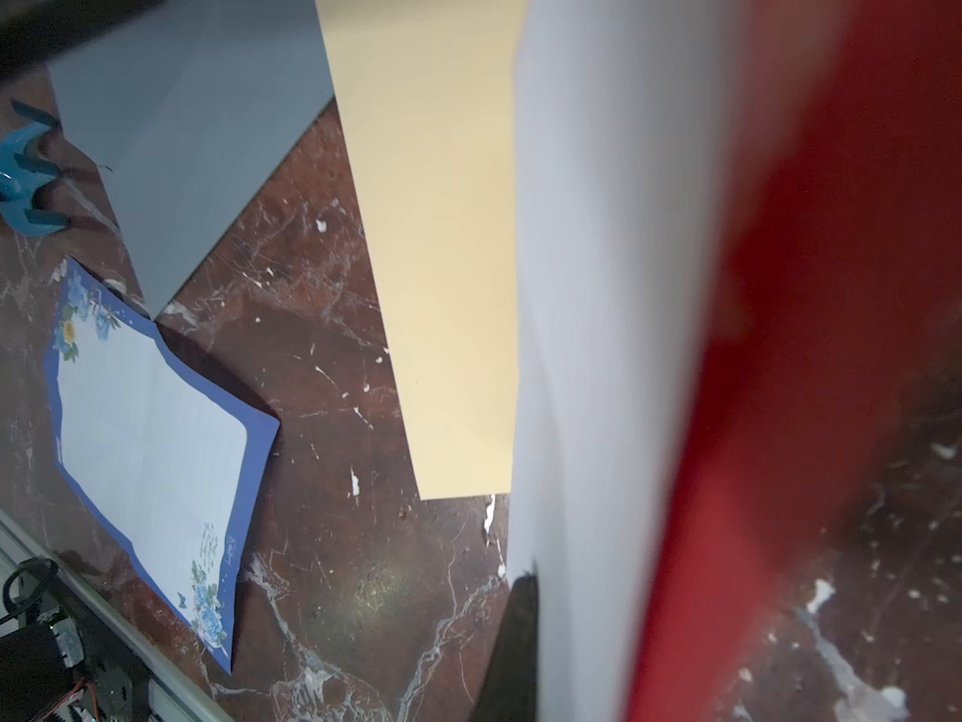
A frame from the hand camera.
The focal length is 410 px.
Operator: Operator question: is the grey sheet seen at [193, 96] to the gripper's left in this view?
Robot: yes
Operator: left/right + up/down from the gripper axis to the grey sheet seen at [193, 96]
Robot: left: 18.5 cm, up: 11.1 cm
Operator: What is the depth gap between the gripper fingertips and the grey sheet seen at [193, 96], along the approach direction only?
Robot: approximately 18.8 cm
